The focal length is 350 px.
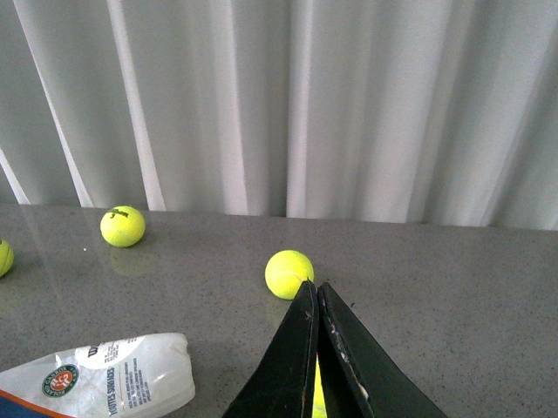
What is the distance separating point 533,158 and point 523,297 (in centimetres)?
27.7

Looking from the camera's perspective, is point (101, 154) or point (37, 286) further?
point (101, 154)

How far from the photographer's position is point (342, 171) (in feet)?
2.157

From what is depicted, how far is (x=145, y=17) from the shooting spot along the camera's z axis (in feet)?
1.719

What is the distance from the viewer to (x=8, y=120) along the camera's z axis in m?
0.639

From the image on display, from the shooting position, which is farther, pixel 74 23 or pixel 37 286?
pixel 74 23

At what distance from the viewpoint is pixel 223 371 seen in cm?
39.1

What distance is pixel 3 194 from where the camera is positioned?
743 millimetres

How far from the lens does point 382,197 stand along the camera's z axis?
661 mm

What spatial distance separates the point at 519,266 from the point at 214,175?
0.561 meters

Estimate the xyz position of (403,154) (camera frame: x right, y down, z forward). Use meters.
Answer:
(0.216, -0.103, 0.604)

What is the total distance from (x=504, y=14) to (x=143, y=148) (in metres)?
0.617

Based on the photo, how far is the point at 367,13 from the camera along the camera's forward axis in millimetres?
510

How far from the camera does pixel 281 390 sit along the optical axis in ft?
0.200

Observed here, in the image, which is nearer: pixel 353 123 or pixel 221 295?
pixel 221 295

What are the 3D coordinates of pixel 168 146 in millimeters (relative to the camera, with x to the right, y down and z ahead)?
(-205, -124, 643)

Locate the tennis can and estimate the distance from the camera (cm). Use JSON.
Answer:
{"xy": [113, 374], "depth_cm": 31.5}

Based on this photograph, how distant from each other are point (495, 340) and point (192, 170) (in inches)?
22.38
